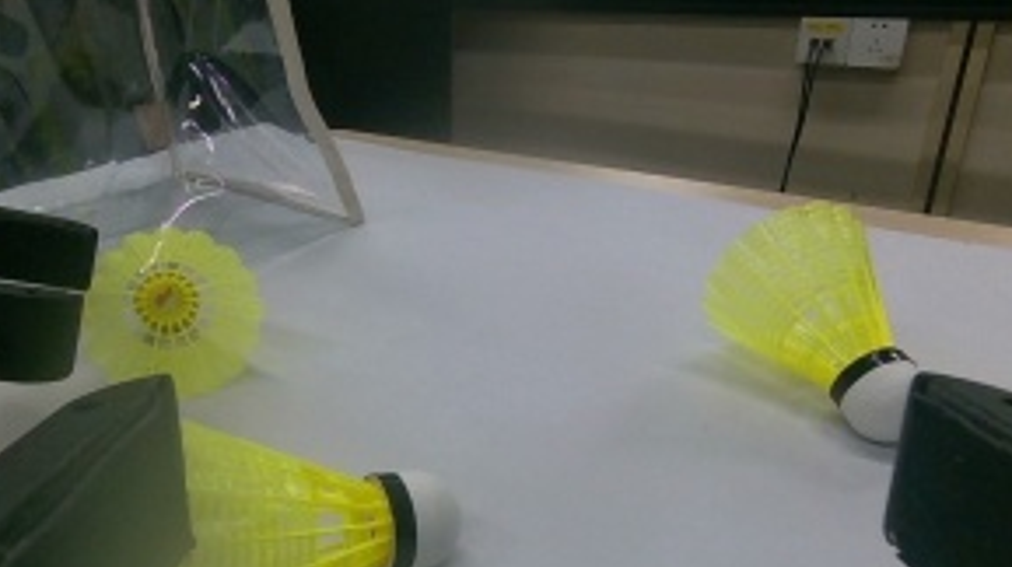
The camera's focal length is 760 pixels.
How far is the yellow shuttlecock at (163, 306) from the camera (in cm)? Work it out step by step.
True size ~ 6.0 cm
Edges: (92, 289), (255, 330)
Apparent size = sqrt((255 - 92)**2 + (330 - 289)**2) = 168 px
Distance from the camera = focal length * true size / apparent size = 760 * 6.0 / 168 = 27.1 cm
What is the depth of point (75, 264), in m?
0.261
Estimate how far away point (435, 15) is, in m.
1.279
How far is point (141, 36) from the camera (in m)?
0.375
